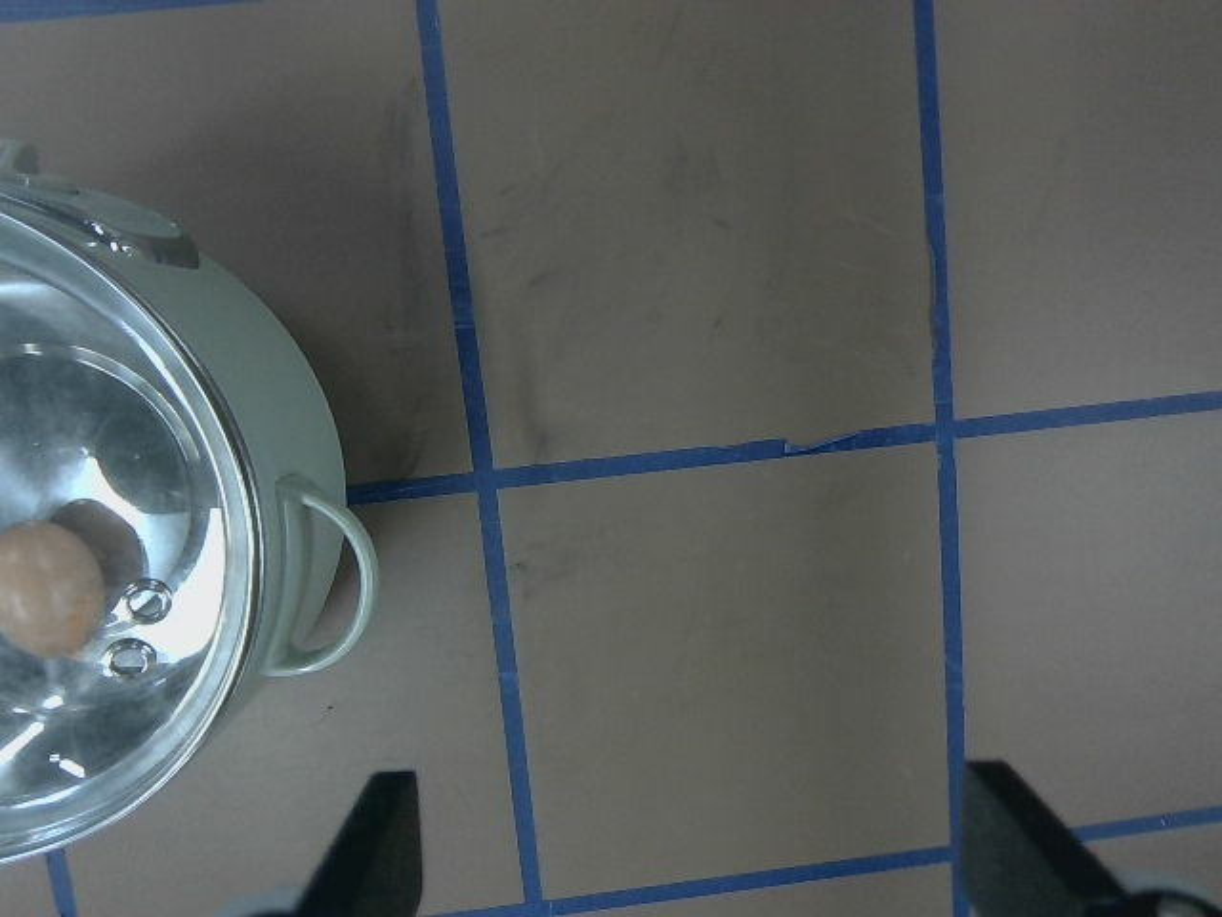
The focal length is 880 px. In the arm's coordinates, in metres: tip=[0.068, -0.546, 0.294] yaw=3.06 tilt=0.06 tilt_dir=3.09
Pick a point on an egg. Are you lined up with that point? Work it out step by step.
Egg: pixel (52, 593)
Where the gripper would land: (605, 522)
Offset right in the image ≈ -0.230 m
Offset up in the image ≈ -0.010 m
Image right, in the arm's axes = (cos(yaw), sin(yaw)) = (cos(3.06), sin(3.06)) = (-0.997, 0.082)
Image up, in the arm's axes = (-sin(yaw), cos(yaw)) = (-0.082, -0.997)
Move = offset right × image right + offset up × image up = -0.230 × (-0.997, 0.082) + (-0.010) × (-0.082, -0.997) = (0.230, -0.009) m
Target = tip + move = (0.068, -0.546) + (0.230, -0.009) = (0.298, -0.555) m
Length of the move = √(0.230² + (-0.009)²) = 0.230 m
Lined up (within 0.02 m)? 0.230 ≥ 0.02, so no
